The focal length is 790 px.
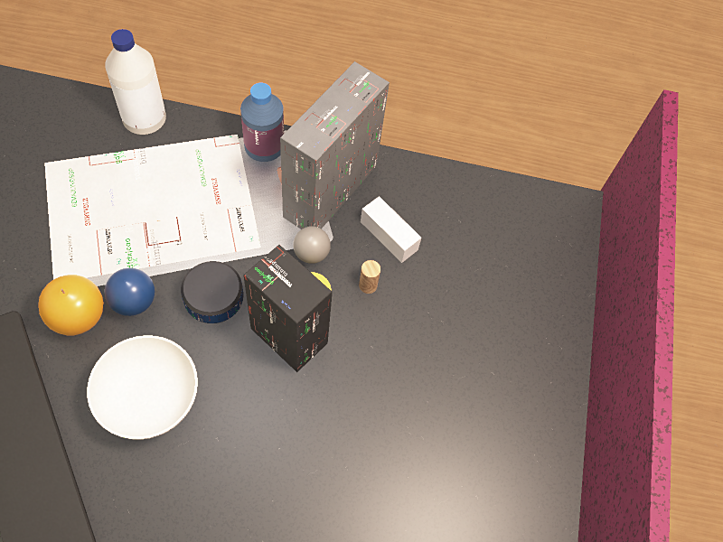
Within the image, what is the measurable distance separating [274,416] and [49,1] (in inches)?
80.82

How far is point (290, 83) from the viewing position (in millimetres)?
2480

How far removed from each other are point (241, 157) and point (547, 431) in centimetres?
61.7

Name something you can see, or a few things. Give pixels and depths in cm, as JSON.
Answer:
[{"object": "box", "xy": [333, 147], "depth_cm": 103.1}, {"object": "bottle", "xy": [262, 123], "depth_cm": 115.8}, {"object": "bowl", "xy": [142, 387], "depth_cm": 105.9}, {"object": "can", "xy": [212, 292], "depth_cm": 109.6}]

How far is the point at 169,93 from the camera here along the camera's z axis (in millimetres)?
2428

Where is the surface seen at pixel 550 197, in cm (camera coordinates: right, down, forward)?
(30.0, -11.7, 125.0)

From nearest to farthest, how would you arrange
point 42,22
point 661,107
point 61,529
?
point 61,529 < point 661,107 < point 42,22

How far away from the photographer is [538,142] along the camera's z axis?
2445 millimetres

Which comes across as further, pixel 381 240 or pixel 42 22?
pixel 42 22

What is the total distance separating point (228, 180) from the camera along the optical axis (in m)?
1.221

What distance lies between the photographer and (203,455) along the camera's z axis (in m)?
1.028

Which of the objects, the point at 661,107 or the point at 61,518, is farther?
the point at 661,107

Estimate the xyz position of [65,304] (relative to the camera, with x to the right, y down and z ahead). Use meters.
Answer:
(-0.386, 0.044, 1.030)

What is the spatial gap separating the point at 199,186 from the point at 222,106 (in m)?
1.278

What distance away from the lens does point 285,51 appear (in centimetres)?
253.6

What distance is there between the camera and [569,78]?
2.573 metres

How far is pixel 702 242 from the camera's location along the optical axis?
2.321 m

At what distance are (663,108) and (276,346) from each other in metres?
0.607
